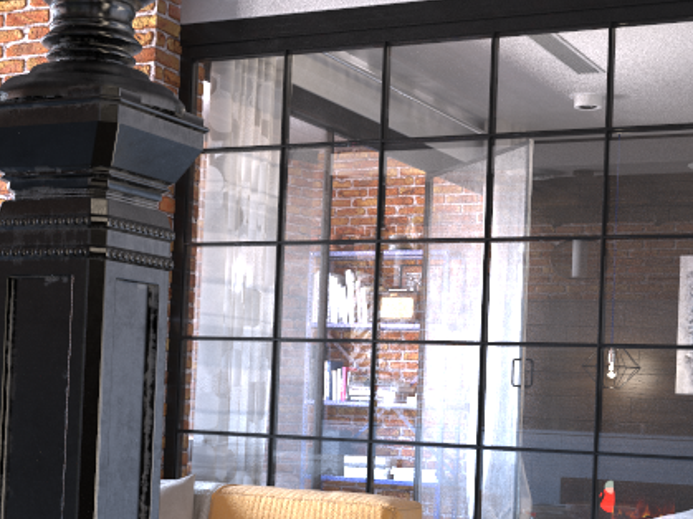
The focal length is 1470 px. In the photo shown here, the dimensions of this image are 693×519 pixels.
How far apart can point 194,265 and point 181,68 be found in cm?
80

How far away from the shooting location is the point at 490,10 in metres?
5.41

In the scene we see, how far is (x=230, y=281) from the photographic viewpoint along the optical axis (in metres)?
5.79

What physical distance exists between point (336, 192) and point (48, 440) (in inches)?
162

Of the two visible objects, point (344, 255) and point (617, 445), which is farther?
point (344, 255)

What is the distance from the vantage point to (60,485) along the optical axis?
60.5 inches

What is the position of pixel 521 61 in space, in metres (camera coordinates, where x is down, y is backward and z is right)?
(-0.70, -5.36, 0.63)

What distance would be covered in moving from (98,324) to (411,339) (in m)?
3.93

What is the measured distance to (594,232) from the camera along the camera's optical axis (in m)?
5.17

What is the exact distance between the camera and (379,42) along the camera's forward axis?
18.4ft

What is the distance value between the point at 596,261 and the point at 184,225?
169 cm

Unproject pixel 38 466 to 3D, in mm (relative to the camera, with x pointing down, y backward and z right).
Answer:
(223, -1553, -331)

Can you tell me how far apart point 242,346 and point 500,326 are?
106cm

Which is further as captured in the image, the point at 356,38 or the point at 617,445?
the point at 356,38

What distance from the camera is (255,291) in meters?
5.73

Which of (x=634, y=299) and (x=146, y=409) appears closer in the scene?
(x=146, y=409)

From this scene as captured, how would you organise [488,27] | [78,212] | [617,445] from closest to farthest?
[78,212] → [617,445] → [488,27]

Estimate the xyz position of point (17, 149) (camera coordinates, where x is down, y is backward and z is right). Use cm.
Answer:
(-12, -158, -36)

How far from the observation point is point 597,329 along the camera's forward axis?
512 cm

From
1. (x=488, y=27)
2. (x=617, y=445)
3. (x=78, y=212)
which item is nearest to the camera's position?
(x=78, y=212)

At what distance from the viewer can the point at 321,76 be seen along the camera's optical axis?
225 inches

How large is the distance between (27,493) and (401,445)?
391 cm

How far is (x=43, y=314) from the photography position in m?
1.57
